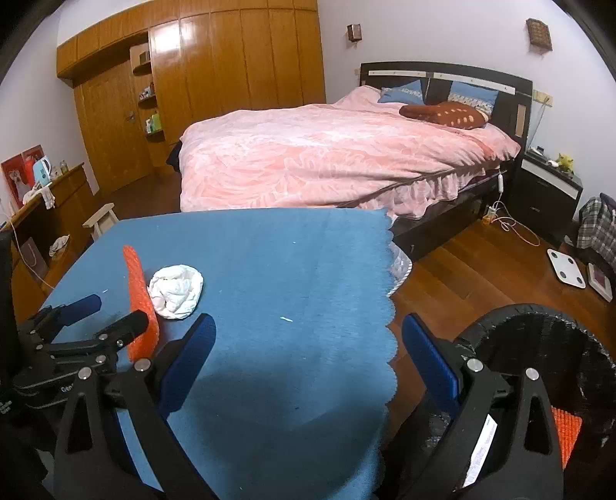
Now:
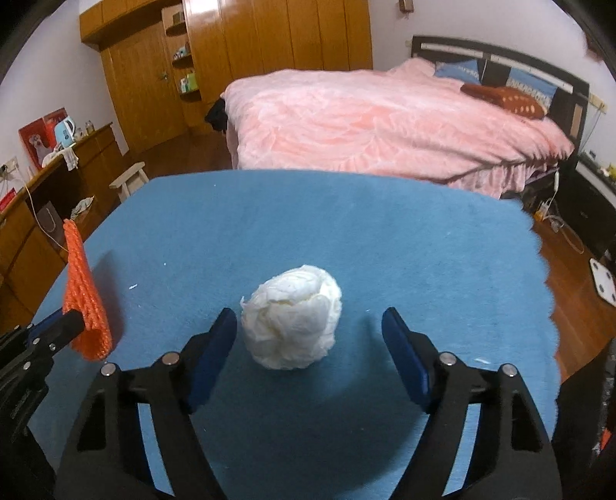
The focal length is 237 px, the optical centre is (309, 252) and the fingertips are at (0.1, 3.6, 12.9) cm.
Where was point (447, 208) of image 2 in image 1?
[303, 225]
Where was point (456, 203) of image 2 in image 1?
[314, 220]
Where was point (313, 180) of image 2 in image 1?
[217, 218]
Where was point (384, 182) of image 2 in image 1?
[265, 213]
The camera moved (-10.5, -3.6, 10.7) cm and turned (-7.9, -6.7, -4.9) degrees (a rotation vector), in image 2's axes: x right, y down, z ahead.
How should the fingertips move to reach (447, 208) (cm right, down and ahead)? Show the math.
In image 1: (303, 225)
Lens distortion: too large to triangulate
Estimated depth ≈ 20.8 cm
Right of the camera ≈ 14.0 cm
Down from the camera ≈ -4.5 cm
Offset = (right, down, depth) - fingertips = (14.0, -4.5, 20.8) - (0.1, 3.6, 12.9) = (13.9, -8.1, 7.9) cm
Between the fingers? no
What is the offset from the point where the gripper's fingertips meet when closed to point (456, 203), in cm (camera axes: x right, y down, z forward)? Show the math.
In image 1: (314, 220)
Lens distortion: too large to triangulate
Estimated depth ≈ 21.4 cm
Right of the camera ≈ 15.8 cm
Down from the camera ≈ -5.3 cm
Offset = (right, down, depth) - fingertips = (15.8, -5.3, 21.4) - (0.1, 3.6, 12.9) = (15.7, -8.9, 8.5) cm
Between the fingers? no
